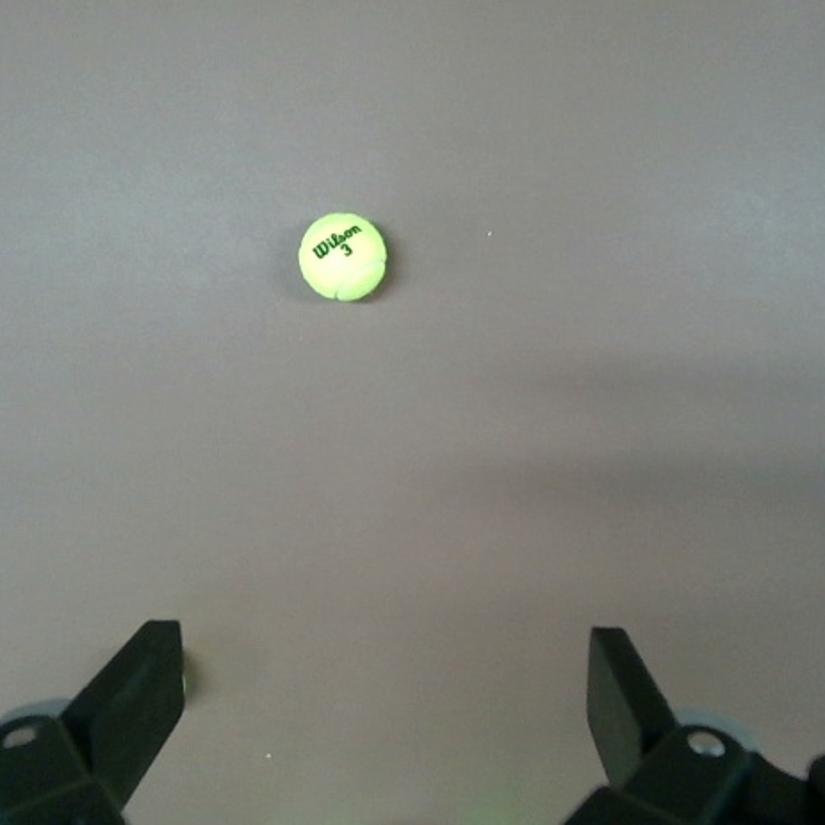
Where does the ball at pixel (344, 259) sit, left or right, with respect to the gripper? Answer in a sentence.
To reach the ball at pixel (344, 259), the hand has to go left.
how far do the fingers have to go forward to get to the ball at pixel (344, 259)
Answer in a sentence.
For the fingertips to be even with the ball at pixel (344, 259), the arm must advance 37.6 cm.
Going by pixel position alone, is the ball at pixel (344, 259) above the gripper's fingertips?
Yes.
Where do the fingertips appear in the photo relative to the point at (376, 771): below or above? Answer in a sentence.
In the photo, the fingertips are above the point at (376, 771).
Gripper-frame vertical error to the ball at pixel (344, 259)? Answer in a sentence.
The up/down offset of the ball at pixel (344, 259) from the tool axis, in the gripper's frame, is 14.1 cm up.
